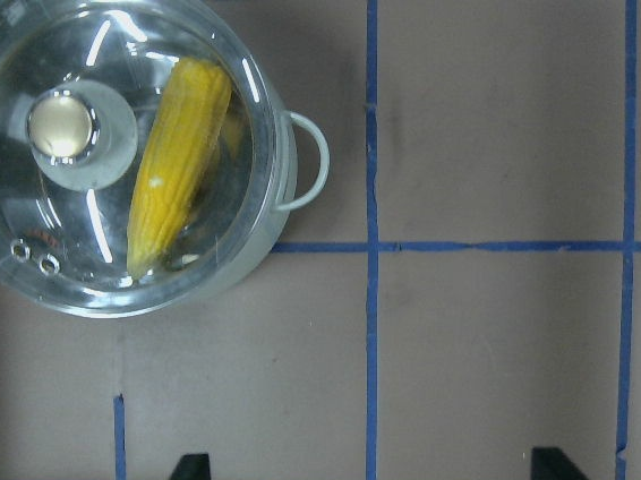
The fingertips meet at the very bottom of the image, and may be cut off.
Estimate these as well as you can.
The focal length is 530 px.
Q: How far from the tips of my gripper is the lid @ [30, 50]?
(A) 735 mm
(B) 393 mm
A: B
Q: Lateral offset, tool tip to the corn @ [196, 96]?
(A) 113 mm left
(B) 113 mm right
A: A
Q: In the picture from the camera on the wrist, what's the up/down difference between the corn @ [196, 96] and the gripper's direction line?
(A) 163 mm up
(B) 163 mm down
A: A
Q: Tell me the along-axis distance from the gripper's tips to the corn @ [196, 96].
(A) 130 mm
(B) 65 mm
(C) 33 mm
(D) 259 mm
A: D
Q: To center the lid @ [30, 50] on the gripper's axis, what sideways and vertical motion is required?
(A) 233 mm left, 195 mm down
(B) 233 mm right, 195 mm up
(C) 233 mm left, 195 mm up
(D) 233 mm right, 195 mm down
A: C
